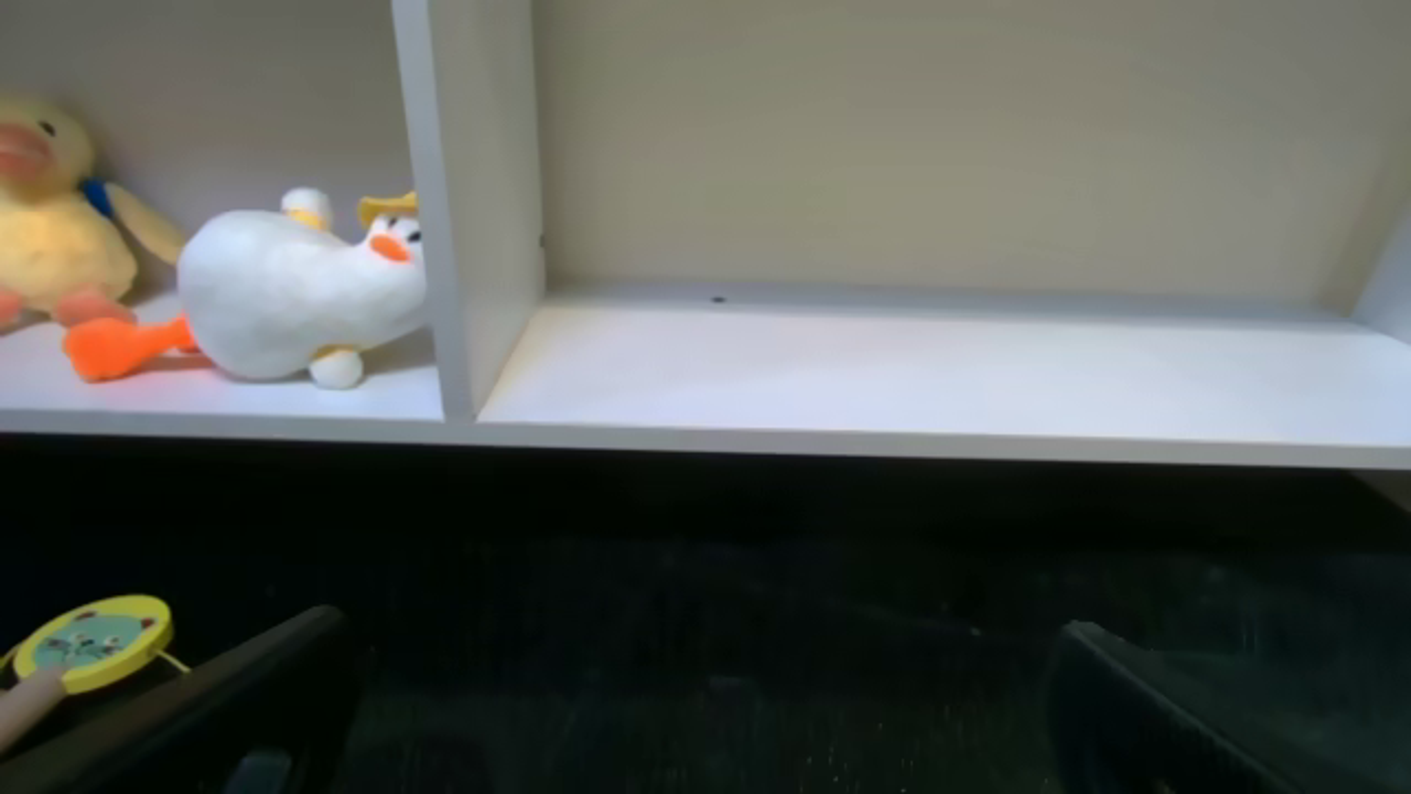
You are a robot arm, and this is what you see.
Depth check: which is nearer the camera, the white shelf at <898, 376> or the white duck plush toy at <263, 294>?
white duck plush toy
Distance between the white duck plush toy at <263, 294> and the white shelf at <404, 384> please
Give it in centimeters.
6.9
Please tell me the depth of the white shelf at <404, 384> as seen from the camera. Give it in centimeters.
33.5
